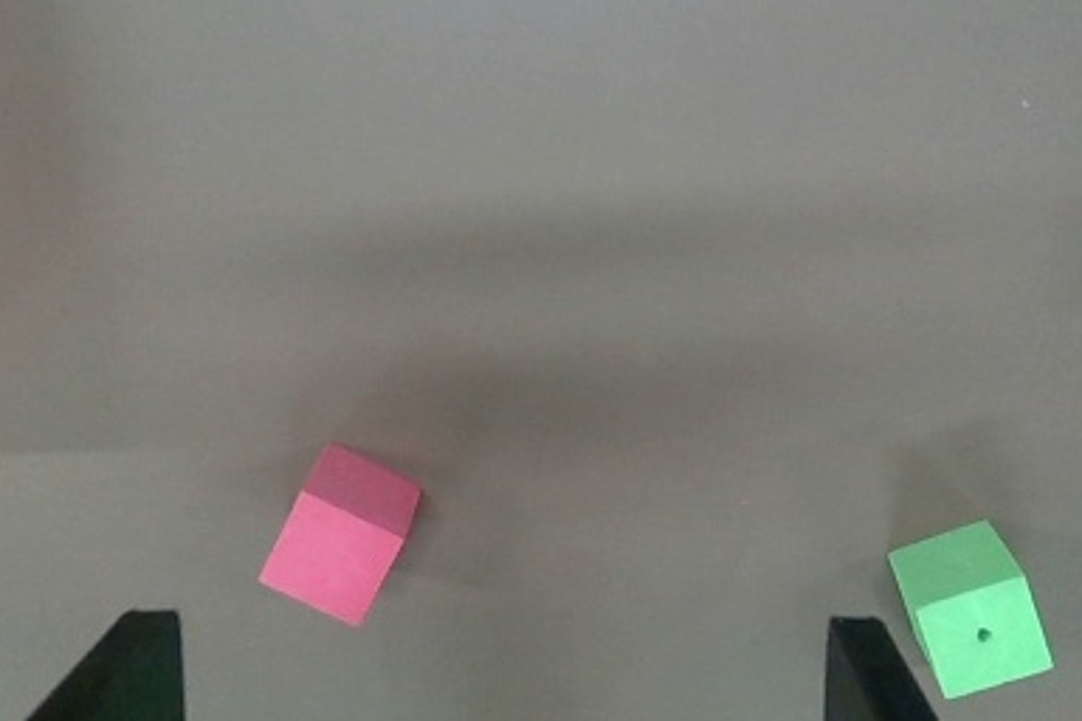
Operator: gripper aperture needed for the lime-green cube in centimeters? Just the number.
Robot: 6.3
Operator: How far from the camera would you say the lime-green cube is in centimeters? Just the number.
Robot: 58.1
